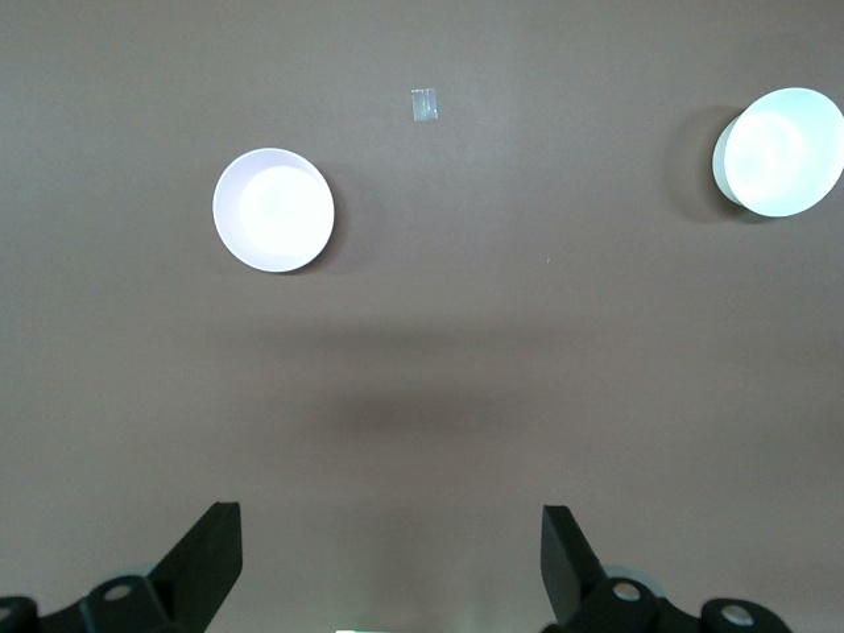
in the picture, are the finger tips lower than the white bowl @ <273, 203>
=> yep
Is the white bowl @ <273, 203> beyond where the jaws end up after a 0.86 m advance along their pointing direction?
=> nope
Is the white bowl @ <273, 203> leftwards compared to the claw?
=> yep
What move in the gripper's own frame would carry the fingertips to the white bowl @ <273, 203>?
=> left 0.152 m, up 0.154 m and forward 0.391 m
